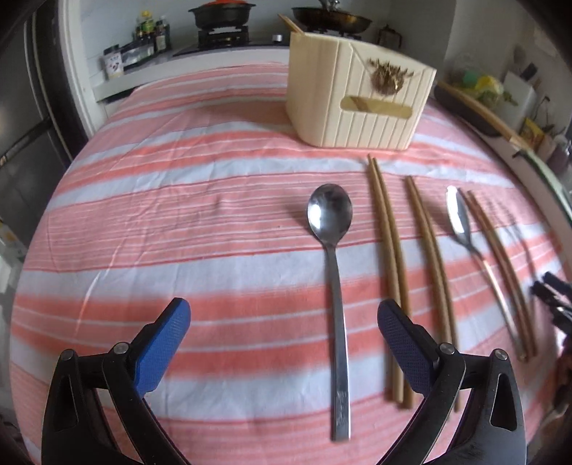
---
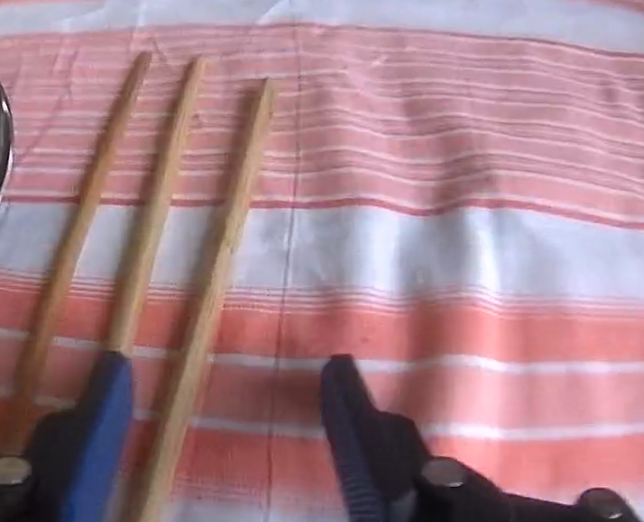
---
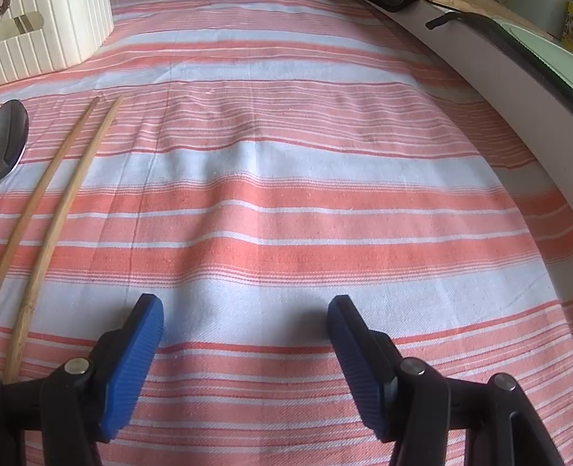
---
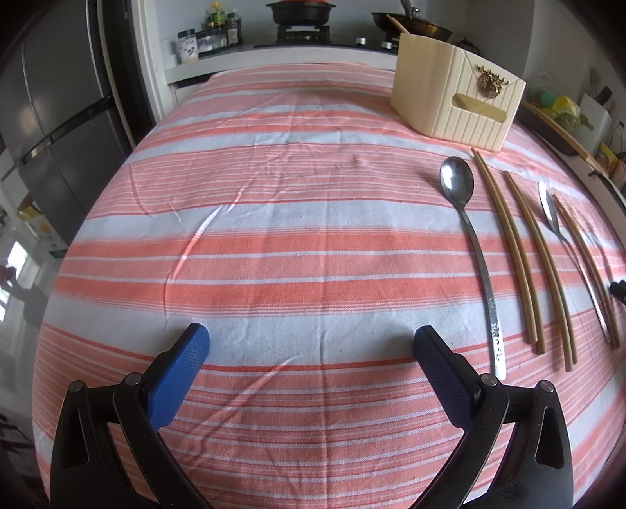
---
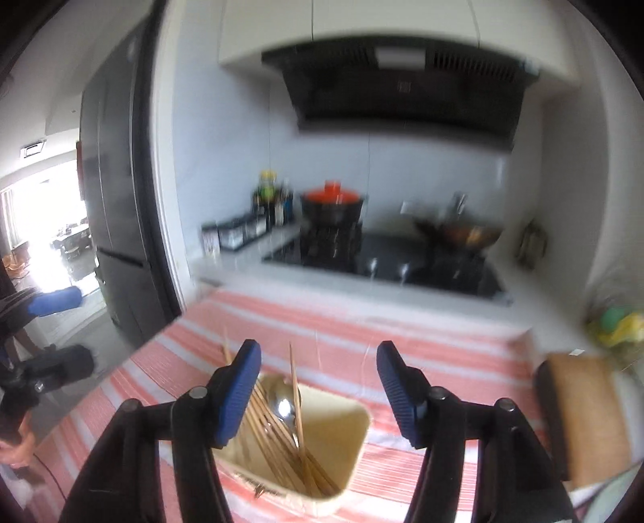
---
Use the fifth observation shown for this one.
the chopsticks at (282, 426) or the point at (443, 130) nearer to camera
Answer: Going with the chopsticks at (282, 426).
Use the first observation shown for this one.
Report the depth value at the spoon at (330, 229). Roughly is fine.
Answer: It's roughly 16 centimeters from the lens.
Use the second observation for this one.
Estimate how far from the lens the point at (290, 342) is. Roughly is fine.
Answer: The camera is 14 centimeters from the point at (290, 342).
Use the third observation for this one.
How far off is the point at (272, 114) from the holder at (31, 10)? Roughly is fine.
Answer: Roughly 24 centimeters in a straight line.
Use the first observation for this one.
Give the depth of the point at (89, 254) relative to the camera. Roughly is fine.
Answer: The point at (89, 254) sits about 14 centimeters away.
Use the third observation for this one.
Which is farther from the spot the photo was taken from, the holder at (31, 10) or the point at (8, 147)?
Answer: My answer is the holder at (31, 10).
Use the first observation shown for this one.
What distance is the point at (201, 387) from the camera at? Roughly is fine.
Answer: Looks like 10 centimeters.
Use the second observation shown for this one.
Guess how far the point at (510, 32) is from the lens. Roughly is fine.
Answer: I'd estimate 20 centimeters.
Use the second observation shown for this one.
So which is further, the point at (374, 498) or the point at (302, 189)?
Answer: The more distant is the point at (302, 189).
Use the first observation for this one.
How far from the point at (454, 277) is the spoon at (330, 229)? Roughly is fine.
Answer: Around 12 centimeters, point to point.
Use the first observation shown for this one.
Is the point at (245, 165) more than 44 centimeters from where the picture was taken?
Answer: No.
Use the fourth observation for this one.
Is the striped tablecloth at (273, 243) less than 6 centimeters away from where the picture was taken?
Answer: No.
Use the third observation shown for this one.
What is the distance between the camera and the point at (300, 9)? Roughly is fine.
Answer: 35 centimeters or so.
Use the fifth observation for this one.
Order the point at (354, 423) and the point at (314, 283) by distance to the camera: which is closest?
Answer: The point at (354, 423) is nearer the lens.
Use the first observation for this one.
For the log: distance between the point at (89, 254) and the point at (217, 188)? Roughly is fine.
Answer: About 13 centimeters apart.
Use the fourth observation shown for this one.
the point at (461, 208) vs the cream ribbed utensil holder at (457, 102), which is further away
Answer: It would be the cream ribbed utensil holder at (457, 102).
